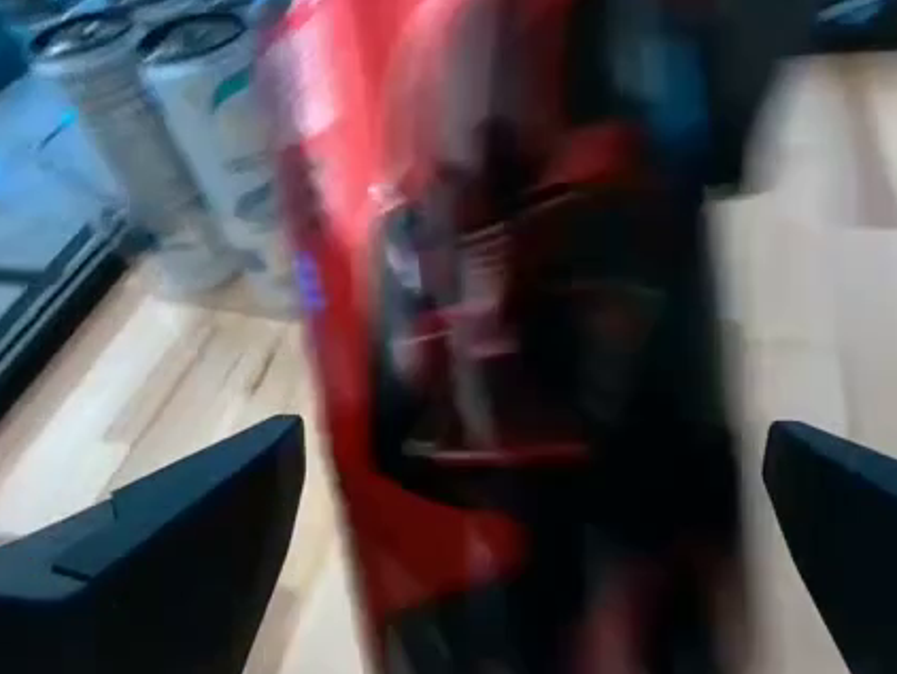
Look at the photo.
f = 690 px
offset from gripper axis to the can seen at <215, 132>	left 13.5 centimeters; up 3.4 centimeters
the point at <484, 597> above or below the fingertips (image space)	below
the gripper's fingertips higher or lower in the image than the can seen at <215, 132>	lower
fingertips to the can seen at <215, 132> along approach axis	24.3 centimeters
